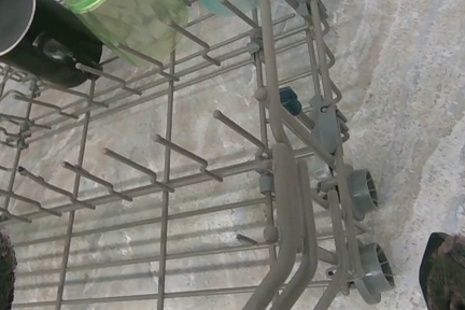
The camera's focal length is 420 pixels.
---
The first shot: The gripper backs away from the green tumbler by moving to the right.
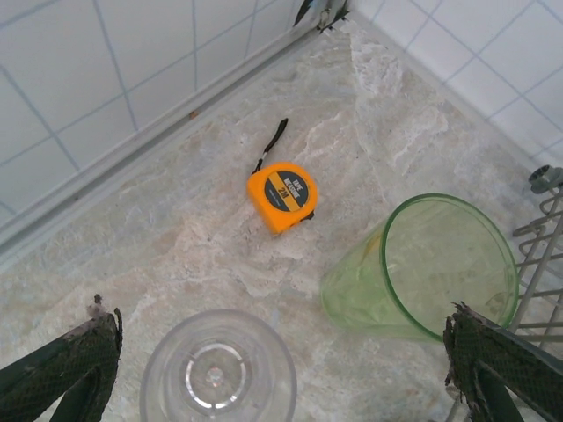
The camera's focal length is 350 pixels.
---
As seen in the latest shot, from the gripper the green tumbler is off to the right.
